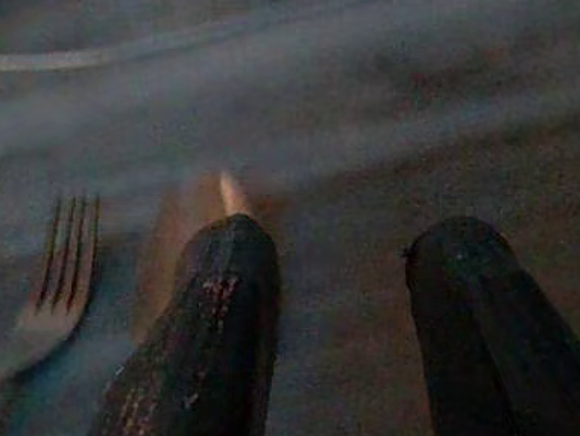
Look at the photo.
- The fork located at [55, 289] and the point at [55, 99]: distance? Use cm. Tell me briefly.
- Best guess: 13.9 cm.
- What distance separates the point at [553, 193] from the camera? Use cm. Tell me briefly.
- About 17.0 cm from the camera.
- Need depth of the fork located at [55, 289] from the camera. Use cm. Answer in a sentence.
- The depth is 19.2 cm.
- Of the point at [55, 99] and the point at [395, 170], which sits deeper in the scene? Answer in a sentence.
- The point at [55, 99] sits farther back.
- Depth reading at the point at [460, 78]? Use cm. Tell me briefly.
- 22.1 cm.
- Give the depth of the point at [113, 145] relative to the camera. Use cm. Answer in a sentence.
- Its depth is about 25.2 cm.
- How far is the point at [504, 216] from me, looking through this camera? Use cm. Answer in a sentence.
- I'd estimate 16.9 cm.
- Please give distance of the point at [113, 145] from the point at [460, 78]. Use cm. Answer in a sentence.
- It comes to 13.9 cm.
